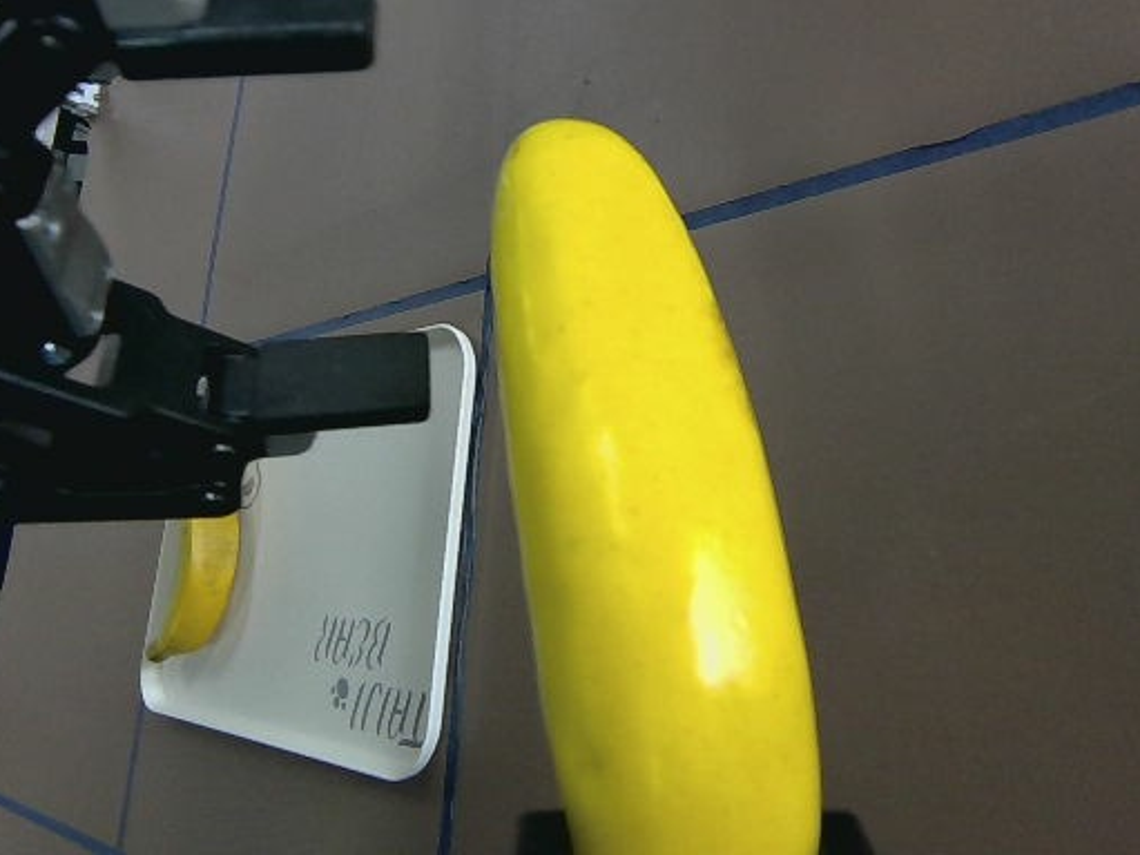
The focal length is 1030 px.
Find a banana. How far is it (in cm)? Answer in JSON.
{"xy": [672, 666], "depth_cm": 12.2}
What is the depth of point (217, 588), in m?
0.764
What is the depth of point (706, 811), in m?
0.118
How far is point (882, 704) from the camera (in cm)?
40.5
